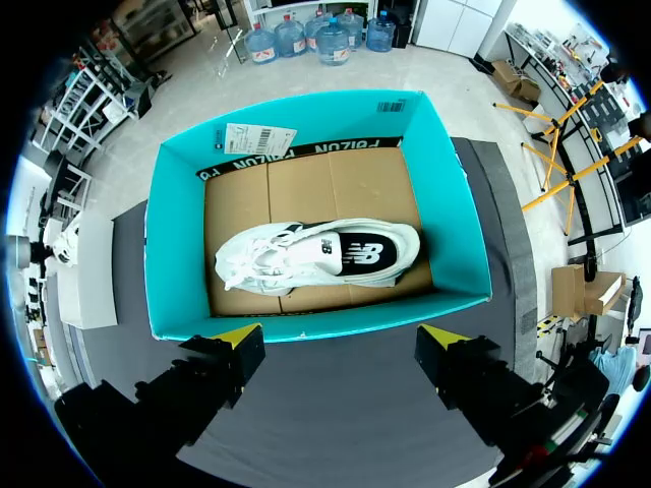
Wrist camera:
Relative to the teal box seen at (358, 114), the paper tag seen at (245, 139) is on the left in the image.
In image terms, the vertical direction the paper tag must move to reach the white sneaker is down.
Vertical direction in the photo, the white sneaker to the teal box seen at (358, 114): up.
